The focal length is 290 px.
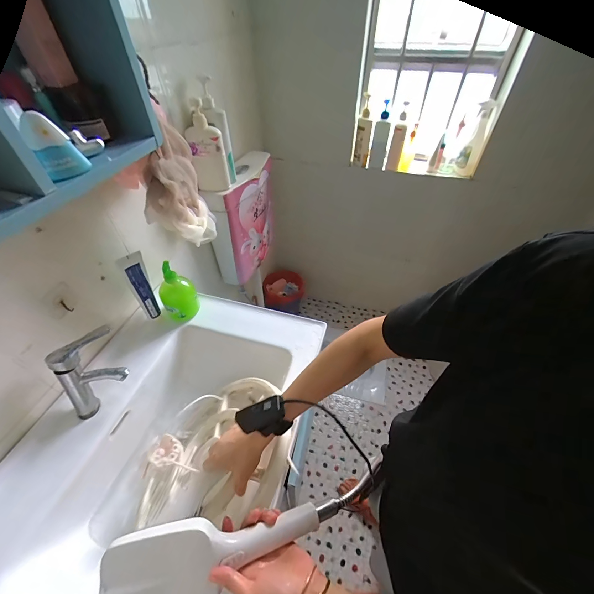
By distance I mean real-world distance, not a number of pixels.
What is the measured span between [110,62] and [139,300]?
1.413 feet

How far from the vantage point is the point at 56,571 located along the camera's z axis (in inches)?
17.05

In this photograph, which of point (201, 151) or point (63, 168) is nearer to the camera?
point (63, 168)

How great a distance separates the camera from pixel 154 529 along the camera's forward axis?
1.088ft

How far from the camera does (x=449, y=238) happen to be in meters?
1.504

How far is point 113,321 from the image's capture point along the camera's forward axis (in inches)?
24.92

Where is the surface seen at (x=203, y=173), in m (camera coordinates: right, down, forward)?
(-0.269, -0.356, 0.821)

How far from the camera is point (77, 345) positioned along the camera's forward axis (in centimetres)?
51.3

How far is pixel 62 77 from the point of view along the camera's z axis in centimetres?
40.5

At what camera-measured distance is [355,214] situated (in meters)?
1.565

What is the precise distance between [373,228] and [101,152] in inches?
48.47

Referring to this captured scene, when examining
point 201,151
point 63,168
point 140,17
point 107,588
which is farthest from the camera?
point 140,17

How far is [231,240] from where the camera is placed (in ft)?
3.160

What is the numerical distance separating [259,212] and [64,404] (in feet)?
2.569

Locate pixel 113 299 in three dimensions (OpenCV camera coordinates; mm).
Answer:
(-410, 5, 636)

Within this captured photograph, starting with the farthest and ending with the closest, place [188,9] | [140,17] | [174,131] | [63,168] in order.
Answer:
1. [140,17]
2. [188,9]
3. [174,131]
4. [63,168]

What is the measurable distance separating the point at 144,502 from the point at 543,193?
1916 millimetres

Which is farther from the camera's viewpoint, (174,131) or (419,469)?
(174,131)

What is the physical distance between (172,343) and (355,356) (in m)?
0.465

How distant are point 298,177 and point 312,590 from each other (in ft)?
4.466

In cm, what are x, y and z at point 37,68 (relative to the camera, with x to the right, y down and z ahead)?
(-35.4, -31.2, 38.9)

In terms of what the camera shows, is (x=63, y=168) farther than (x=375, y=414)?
No

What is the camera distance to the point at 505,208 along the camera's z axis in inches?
56.04
